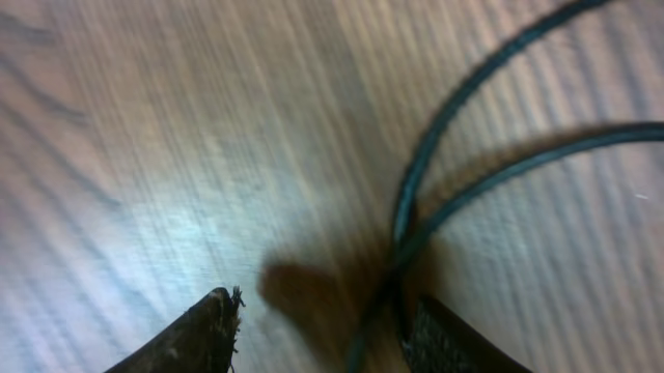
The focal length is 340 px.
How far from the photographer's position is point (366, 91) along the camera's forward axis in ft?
0.33

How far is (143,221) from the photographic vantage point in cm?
11.5

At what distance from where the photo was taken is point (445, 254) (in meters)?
0.10

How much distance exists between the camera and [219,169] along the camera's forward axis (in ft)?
0.36

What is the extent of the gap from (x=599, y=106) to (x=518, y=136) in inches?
0.89

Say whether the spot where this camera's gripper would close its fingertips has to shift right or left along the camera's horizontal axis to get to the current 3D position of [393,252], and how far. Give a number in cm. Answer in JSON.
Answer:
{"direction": "right", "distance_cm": 2.0}

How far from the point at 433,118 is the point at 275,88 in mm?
49

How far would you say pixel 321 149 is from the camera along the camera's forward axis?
0.343 ft

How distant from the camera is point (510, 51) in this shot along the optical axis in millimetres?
95

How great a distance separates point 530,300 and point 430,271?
0.098 feet

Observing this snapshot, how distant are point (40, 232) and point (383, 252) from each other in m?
0.12

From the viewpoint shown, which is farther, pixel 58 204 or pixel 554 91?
pixel 58 204

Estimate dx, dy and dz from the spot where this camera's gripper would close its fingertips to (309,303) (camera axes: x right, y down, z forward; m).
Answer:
(-0.006, 0.003, 0.013)

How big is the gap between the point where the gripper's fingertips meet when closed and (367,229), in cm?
2.6

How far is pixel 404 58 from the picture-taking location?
100 millimetres

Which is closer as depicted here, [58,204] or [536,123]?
[536,123]

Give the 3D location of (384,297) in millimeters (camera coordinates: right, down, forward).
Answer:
(17, 35, 104)

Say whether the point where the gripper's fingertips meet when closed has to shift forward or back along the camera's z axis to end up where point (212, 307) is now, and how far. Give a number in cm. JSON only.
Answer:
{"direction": "back", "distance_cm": 1.7}

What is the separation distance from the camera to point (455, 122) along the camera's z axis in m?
0.10

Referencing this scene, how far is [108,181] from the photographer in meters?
0.12

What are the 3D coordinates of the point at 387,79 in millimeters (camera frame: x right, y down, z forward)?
(18, -32, 101)

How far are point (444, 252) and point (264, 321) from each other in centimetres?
6.2

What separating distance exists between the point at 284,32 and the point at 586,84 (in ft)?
0.29

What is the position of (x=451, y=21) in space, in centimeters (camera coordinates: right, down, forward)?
(3.6, -4.8, 9.7)
